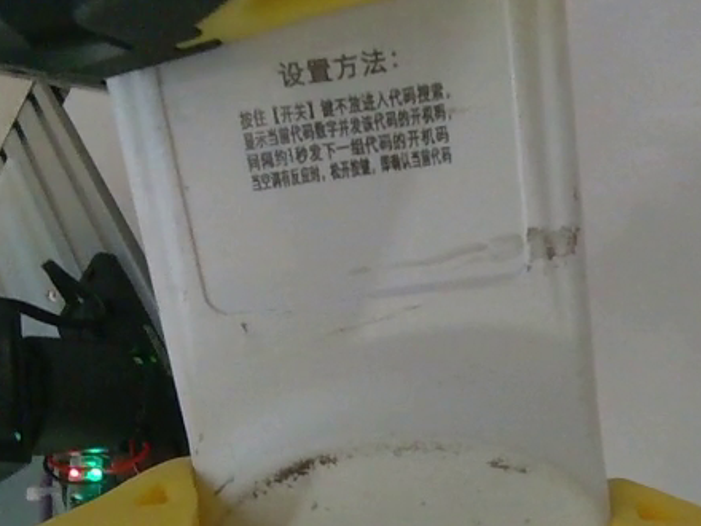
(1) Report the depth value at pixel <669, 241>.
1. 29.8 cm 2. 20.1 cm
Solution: 2.
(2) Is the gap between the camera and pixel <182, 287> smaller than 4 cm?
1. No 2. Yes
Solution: 1.
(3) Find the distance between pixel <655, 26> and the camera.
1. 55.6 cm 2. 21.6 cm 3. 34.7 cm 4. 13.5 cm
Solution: 2.
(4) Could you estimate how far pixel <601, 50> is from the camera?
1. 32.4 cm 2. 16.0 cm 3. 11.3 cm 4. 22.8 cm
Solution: 4.
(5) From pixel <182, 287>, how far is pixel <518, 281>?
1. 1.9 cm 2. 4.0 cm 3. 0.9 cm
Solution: 2.
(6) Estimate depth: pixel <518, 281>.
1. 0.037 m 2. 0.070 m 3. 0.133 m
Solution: 2.
